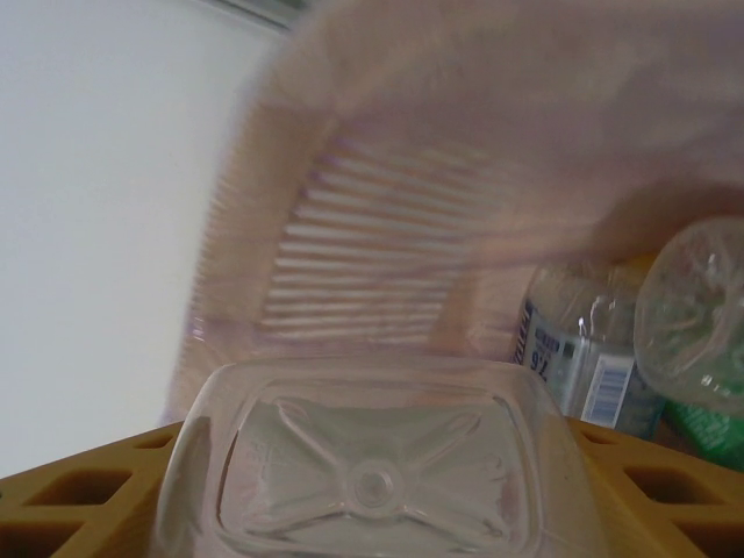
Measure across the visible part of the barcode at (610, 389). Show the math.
Actual size ≈ 1.4 cm
Edges: (592, 384), (624, 394)
Size in pixels = sqrt((624 - 592)^2 + (394 - 384)^2) = 34 px
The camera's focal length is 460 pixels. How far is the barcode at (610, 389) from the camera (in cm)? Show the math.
Distance = focal length * actual size / size in pixels = 460 * 1.4 / 34 = 18.9 cm
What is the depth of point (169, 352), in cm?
39.3
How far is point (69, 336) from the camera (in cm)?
34.2
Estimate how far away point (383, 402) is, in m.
0.077
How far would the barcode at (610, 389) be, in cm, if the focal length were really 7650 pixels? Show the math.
Distance = focal length * actual size / size in pixels = 7650 * 1.4 / 34 = 315.0 cm
